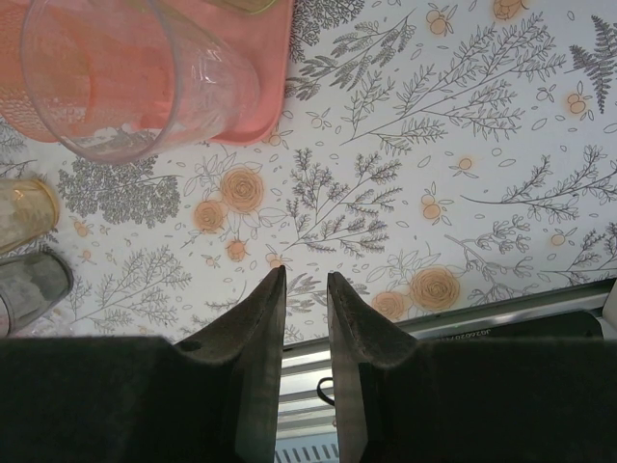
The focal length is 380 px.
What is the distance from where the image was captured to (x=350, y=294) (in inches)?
4.51

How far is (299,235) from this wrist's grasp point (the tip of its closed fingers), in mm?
176

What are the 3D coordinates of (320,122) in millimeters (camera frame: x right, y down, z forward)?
(8, -84, 295)

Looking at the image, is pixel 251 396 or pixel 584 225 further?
pixel 584 225

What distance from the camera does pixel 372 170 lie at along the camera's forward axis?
29.6 cm

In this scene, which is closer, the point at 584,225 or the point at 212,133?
the point at 212,133

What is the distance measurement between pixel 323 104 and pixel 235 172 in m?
0.092

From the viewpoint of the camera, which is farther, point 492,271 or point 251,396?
point 492,271

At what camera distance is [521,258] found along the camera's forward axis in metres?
0.290

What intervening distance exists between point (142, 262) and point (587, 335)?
0.387 metres

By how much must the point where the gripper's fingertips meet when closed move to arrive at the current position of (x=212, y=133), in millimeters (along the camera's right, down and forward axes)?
(-59, -79, 87)

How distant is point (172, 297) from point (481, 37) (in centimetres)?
34.1

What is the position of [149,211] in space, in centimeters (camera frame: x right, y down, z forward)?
(-14.9, -1.7, 35.0)

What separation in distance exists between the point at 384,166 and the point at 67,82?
211 millimetres

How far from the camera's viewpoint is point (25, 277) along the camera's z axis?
345mm

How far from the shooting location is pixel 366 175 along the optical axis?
29.8 centimetres

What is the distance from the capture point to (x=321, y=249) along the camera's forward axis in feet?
1.062

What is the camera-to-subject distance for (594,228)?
0.273 meters

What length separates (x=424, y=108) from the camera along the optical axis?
27.6 cm

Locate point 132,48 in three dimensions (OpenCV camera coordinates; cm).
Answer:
(-10.8, -11.0, 22.7)

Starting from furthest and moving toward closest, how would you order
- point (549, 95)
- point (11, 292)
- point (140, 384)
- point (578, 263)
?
1. point (11, 292)
2. point (578, 263)
3. point (549, 95)
4. point (140, 384)

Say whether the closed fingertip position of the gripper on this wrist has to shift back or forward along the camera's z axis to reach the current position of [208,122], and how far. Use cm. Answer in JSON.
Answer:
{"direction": "forward", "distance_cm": 6.2}

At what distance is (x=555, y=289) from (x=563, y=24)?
7.40 inches

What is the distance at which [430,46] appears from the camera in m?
0.264

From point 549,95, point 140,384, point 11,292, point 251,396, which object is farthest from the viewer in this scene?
point 11,292

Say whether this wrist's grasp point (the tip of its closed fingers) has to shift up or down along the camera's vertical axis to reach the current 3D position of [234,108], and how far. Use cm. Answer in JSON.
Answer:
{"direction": "up", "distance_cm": 9.9}

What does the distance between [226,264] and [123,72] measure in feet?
0.584
